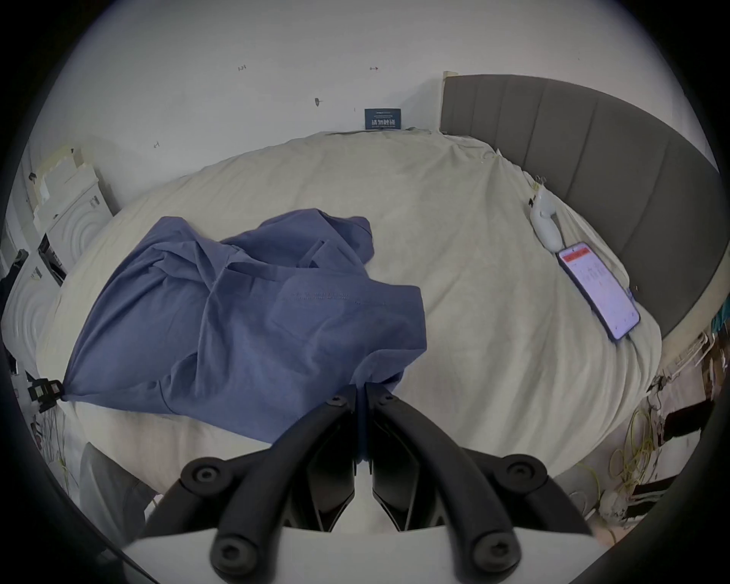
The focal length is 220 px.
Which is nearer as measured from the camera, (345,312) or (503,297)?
(345,312)

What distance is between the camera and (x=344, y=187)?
36.0 cm

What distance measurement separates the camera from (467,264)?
23.1 cm

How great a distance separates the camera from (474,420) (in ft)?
0.44

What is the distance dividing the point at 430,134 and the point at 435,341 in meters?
0.81

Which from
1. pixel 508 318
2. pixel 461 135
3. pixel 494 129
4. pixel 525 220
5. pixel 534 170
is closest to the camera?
pixel 508 318

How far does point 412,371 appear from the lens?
0.544 ft

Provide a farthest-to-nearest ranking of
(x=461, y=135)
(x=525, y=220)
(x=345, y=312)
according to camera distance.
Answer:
1. (x=461, y=135)
2. (x=525, y=220)
3. (x=345, y=312)

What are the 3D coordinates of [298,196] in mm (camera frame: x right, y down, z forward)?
(-120, -172, 353)

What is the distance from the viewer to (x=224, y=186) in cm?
45.4

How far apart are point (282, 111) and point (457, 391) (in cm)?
120.7

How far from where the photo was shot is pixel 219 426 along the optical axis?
13.1 cm

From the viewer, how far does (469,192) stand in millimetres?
326

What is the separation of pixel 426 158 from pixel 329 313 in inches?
18.49

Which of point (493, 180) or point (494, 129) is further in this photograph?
point (494, 129)

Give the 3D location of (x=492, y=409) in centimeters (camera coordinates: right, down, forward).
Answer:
(10.1, 9.2, 13.5)

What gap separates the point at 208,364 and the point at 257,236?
148 mm

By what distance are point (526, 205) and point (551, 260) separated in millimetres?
144

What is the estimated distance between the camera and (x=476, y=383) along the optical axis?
151 millimetres

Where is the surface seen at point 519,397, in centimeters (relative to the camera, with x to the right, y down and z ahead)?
(12.7, 8.7, 13.5)

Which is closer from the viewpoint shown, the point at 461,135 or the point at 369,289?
the point at 369,289

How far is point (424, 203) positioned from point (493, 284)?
173mm

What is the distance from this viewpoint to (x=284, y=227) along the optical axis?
0.724 feet
